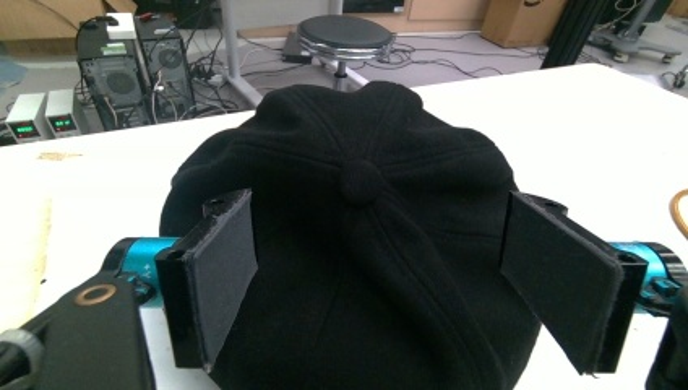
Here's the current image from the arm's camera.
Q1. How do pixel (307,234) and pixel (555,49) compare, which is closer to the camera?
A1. Pixel (307,234)

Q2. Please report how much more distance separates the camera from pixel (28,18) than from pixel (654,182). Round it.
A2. 1.3 m

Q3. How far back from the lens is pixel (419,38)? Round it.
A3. 2.7 m

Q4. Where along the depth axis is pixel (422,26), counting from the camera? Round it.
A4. 2.8 m

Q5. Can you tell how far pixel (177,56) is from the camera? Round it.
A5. 1.4 m

